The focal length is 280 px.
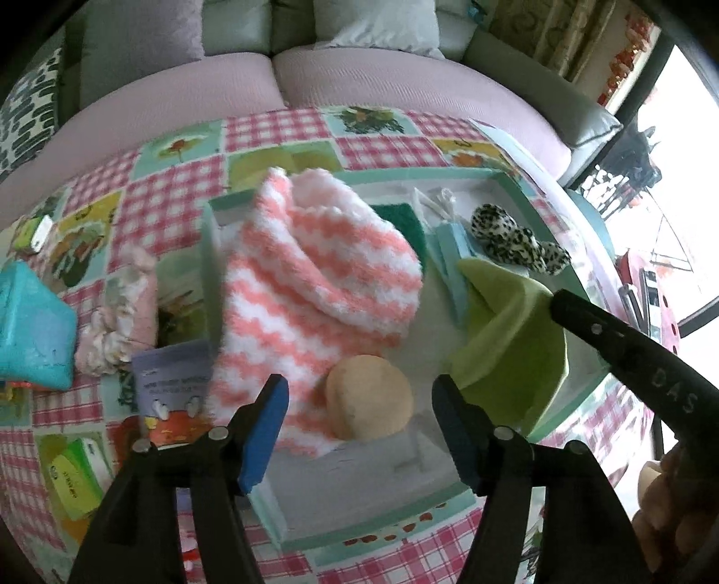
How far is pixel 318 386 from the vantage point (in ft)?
0.487

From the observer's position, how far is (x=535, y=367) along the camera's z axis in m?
0.150

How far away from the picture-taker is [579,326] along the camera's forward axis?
0.107 m

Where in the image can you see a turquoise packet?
[32, 327]

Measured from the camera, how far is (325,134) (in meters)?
0.274

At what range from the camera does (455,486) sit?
127 mm

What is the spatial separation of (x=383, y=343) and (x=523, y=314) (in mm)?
85

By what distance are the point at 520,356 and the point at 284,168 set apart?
26.0 centimetres

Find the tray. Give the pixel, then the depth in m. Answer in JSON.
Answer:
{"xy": [210, 251], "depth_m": 0.168}

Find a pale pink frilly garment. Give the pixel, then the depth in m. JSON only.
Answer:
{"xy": [121, 314], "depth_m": 0.129}

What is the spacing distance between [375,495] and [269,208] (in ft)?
0.575

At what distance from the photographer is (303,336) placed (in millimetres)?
146

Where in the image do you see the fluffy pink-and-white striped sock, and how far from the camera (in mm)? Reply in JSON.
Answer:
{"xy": [314, 279], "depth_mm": 136}

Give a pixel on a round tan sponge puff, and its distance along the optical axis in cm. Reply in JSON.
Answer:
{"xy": [369, 397], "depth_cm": 14.1}

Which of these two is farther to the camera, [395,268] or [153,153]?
[153,153]

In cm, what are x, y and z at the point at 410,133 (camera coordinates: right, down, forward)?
(6.9, -22.9, 30.3)

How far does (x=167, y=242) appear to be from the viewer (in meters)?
0.188

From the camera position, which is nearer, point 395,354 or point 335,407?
point 335,407

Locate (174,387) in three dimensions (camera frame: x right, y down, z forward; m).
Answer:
(-0.107, 0.046, 0.130)

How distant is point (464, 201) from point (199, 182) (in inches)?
10.46

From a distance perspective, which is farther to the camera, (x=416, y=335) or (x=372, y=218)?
(x=416, y=335)

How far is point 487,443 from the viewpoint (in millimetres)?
71
